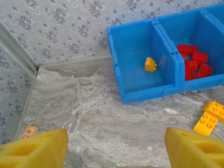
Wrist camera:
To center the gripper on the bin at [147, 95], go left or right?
right

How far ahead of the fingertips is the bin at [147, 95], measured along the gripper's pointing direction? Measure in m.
0.242

